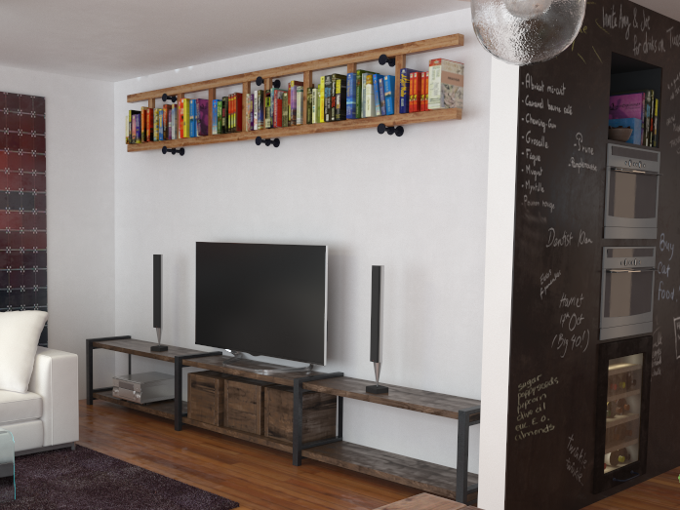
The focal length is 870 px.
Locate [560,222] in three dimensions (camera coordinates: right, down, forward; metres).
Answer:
(1.00, -0.14, 4.03)

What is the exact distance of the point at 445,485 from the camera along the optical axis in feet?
14.2

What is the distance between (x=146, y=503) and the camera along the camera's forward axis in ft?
13.4

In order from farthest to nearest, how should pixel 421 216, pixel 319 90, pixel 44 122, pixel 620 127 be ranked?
pixel 44 122, pixel 319 90, pixel 421 216, pixel 620 127

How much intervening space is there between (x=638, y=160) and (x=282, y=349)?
2269 millimetres

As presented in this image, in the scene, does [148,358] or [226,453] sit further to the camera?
[148,358]

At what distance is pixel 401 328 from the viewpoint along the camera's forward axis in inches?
192

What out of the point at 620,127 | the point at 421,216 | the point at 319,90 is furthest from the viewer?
the point at 319,90

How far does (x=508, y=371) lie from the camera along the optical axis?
3776mm

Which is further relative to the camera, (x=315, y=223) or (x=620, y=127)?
(x=315, y=223)

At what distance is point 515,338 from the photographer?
379 centimetres

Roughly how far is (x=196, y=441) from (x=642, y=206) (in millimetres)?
2991

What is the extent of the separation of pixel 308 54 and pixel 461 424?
2.50 meters

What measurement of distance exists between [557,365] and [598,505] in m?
0.85

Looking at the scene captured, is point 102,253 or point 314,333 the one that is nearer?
point 314,333

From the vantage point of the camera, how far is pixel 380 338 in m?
4.65

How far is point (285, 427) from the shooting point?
5.11 metres

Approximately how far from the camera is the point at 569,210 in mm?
4084

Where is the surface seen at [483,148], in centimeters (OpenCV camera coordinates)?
(73, -54, 450)

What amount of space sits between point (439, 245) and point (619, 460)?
1463mm

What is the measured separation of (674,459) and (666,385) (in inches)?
19.0

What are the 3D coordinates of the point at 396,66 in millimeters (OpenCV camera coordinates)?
(298, -1002, 4705)

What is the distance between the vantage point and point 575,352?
13.7 ft
